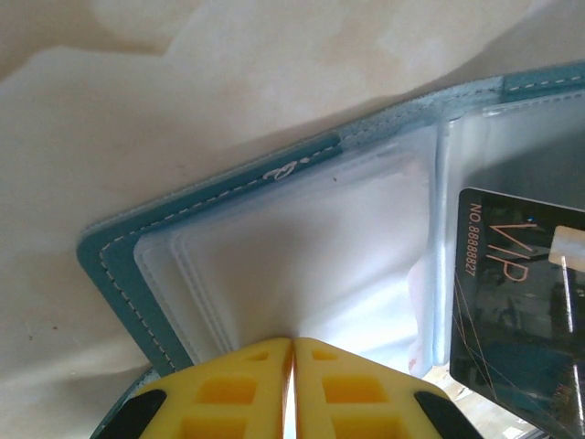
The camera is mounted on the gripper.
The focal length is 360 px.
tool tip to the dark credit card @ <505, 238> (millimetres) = 62
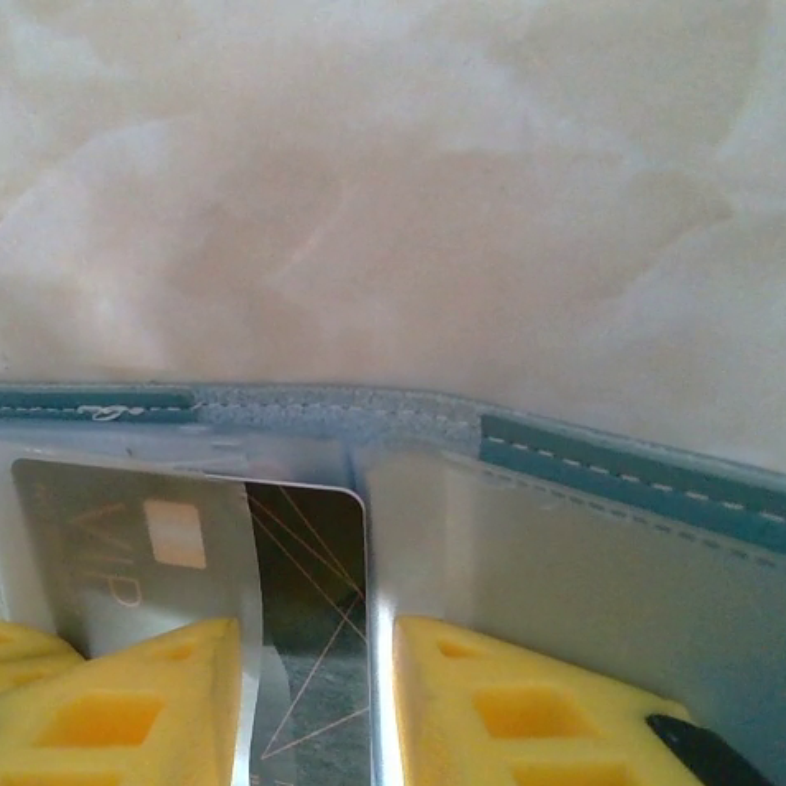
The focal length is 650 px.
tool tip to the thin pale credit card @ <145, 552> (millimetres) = 29
